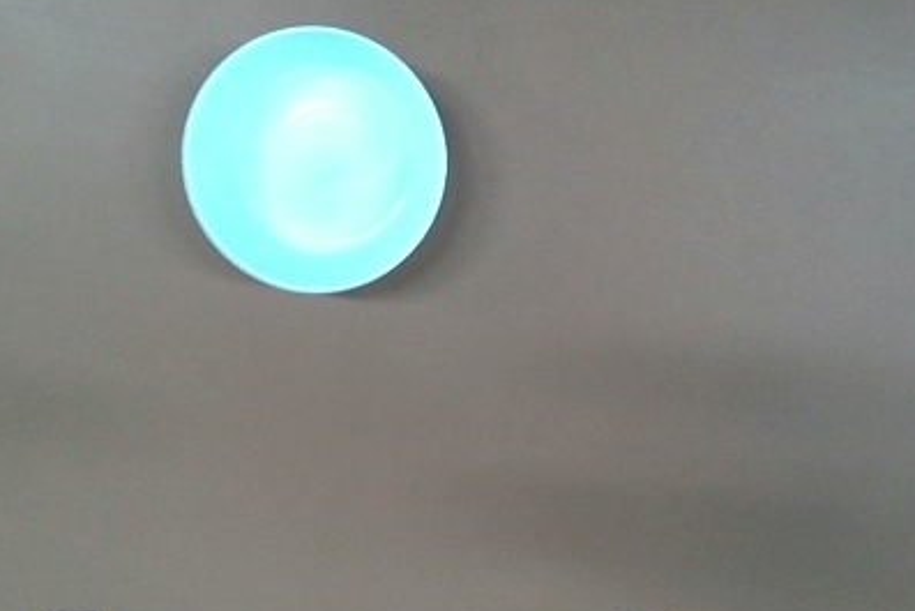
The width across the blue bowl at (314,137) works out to 12.2 centimetres.
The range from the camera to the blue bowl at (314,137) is 43.7 centimetres.
